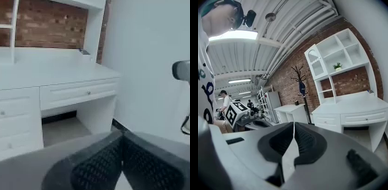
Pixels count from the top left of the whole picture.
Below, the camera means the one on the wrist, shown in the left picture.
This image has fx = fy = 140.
Input: Which is nearest the camera out of the spot at pixel (34, 109) and the spot at pixel (157, 116)?
Output: spot at pixel (34, 109)
Input: How far off is the spot at pixel (10, 137) from whoever took this picture? (in meters)
Output: 0.77
Input: what is distance of the spot at pixel (64, 111) to the camera
(in meters)
Output: 1.76
Input: Which object, the spot at pixel (90, 130) or the spot at pixel (26, 114), has more distance to the camera?
Output: spot at pixel (90, 130)
Input: Give me the range from the camera to the spot at pixel (113, 41). (in meters)
Output: 1.52
Input: Q: distance between the spot at pixel (90, 130) and the spot at pixel (26, 114)? (in meters)
Output: 0.99
Input: Next, the distance between the spot at pixel (157, 116) and the spot at pixel (64, 111). (in meters)
Output: 1.08
Input: The spot at pixel (113, 41) from the spot at pixel (34, 109), distance? (in meters)
Output: 1.15
